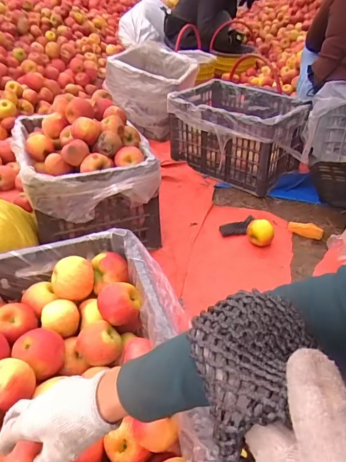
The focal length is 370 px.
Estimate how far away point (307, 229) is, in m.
1.22
